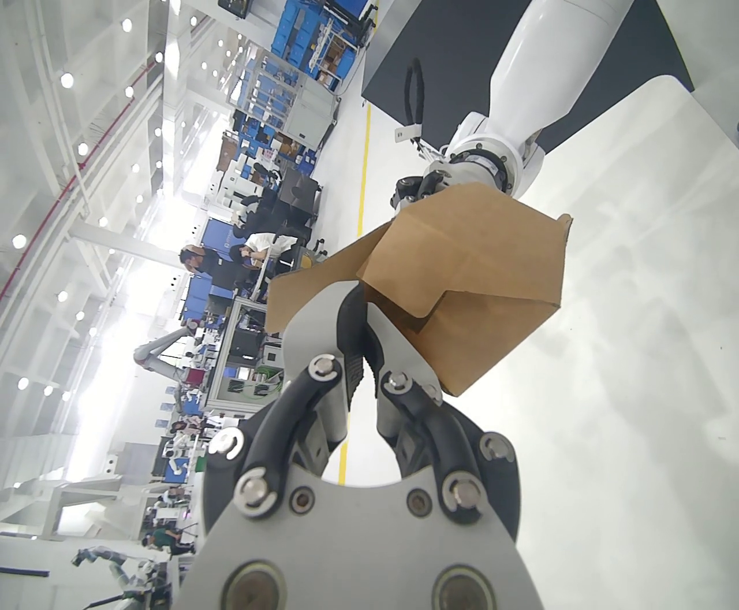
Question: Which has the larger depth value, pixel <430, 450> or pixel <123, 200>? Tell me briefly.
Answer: That's pixel <123, 200>.

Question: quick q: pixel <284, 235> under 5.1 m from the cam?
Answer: yes

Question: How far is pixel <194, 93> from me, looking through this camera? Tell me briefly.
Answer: Around 5.83 m.

